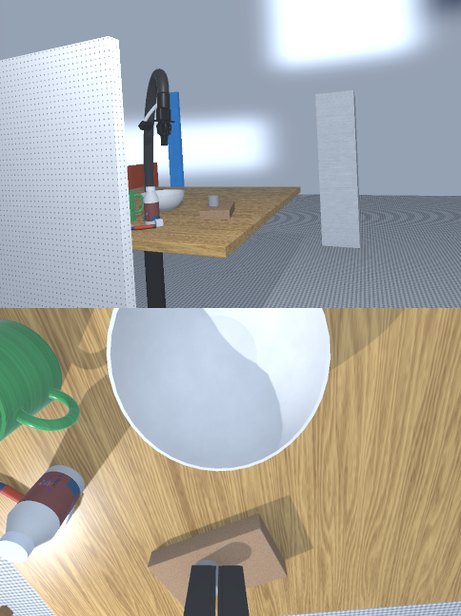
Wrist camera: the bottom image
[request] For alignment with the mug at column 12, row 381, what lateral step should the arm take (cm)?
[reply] left 16.5cm
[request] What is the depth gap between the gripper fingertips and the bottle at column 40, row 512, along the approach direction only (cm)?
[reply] around 17.2cm
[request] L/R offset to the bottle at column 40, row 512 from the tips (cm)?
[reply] left 18.4cm
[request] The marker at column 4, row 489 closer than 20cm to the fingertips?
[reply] no
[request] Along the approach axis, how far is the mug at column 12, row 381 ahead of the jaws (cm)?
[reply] around 18.2cm
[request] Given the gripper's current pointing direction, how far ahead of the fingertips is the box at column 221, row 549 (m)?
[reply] around 0.218m
